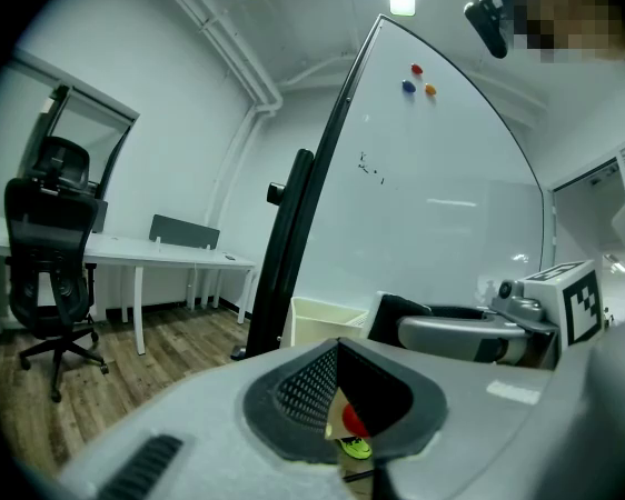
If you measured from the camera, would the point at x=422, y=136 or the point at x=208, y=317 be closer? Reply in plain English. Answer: That would be the point at x=422, y=136.
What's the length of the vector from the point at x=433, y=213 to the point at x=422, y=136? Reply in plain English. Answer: My estimate is 5.4 inches.
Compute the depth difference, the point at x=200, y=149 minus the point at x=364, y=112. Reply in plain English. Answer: 54.0 inches.
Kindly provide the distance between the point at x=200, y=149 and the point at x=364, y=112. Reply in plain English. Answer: Roughly 83.5 inches.
